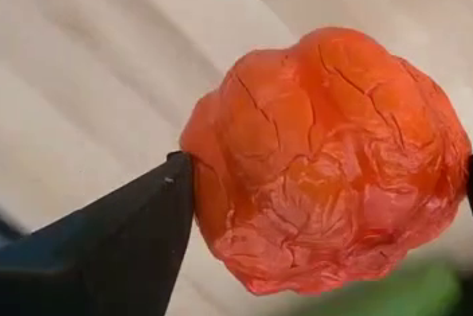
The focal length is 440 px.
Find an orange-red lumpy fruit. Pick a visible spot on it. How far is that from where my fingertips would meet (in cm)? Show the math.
Where the fingertips would meet: pixel (336, 168), depth ≈ 10.9 cm
Orange-red lumpy fruit: pixel (327, 160), depth ≈ 9.3 cm
Forward = object depth - fingertip depth = 9.3 - 10.9 = -1.6 cm
Right of the fingertips ≈ -0.4 cm
Down from the fingertips ≈ -0.4 cm
Straight-line distance = sqrt(forward^2 + right^2 + down^2) = sqrt((-1.6)^2 + (-0.4)^2 + (-0.4)^2) = 1.7 cm
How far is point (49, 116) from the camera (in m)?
0.26
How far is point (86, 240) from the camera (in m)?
0.06
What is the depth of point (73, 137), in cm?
26.6
